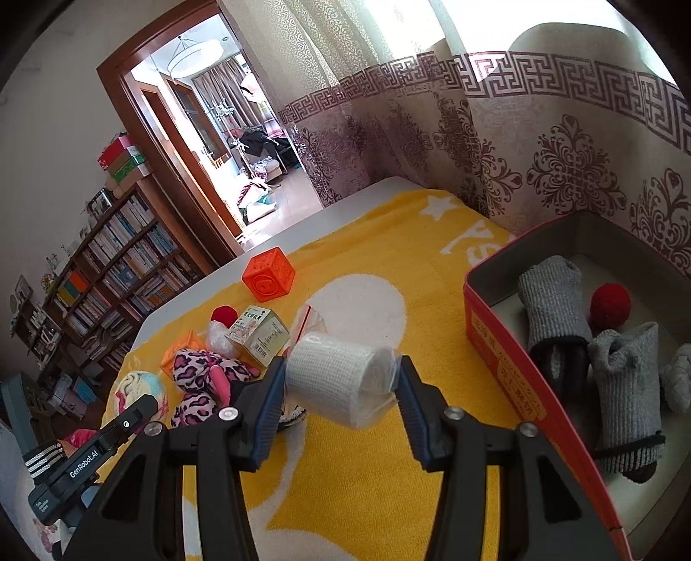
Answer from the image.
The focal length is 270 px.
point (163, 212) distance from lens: 1.285 metres
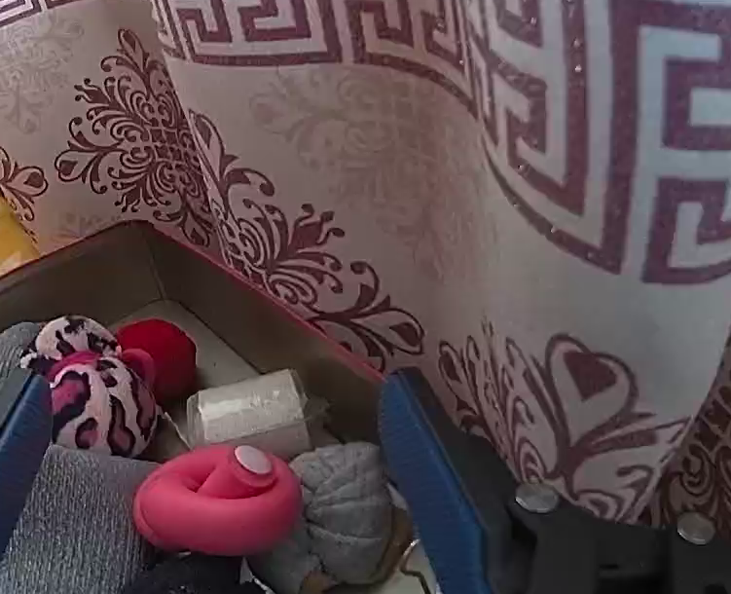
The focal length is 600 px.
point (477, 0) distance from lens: 0.086 metres
